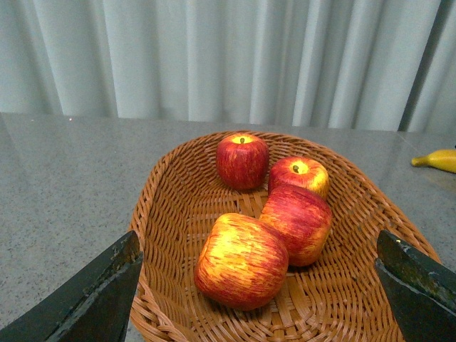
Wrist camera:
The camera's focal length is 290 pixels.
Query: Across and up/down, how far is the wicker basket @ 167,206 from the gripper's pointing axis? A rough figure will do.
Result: left: 7 cm and down: 11 cm
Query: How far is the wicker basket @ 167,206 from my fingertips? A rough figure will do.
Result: 21 cm
